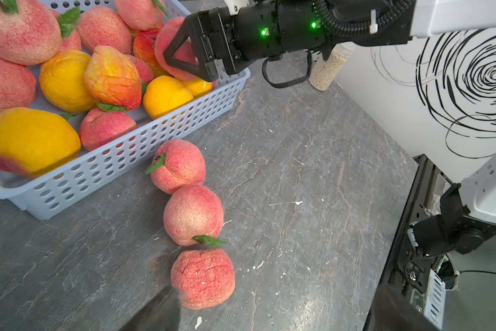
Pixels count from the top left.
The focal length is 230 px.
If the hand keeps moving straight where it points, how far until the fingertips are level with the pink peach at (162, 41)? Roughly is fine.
about 0.28 m

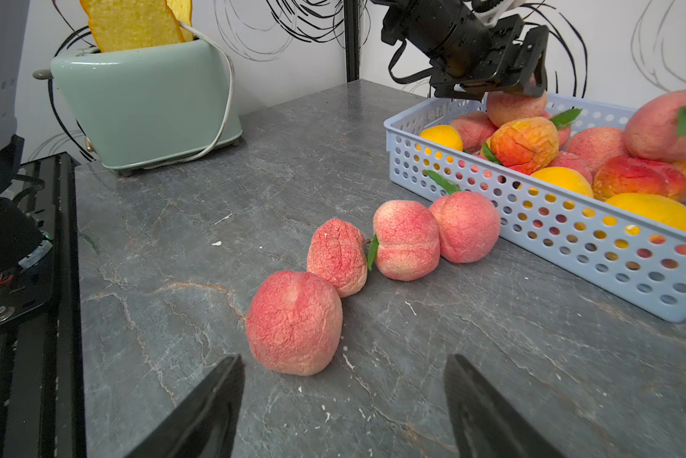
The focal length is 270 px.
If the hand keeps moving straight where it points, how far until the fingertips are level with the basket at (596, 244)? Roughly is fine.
about 0.15 m

